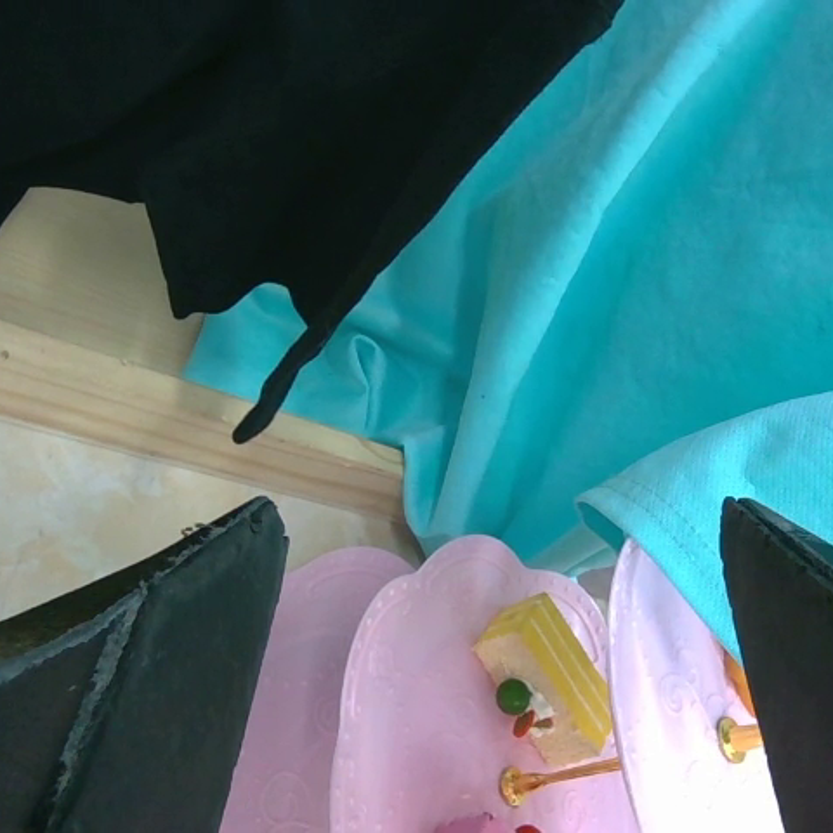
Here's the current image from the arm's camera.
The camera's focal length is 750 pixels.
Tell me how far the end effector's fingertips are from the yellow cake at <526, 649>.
7.0 inches
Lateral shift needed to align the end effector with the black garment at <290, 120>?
Left by 2.9 inches
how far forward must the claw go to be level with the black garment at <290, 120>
6.7 inches
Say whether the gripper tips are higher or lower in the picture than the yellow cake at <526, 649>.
Higher
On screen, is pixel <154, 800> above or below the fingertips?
Below
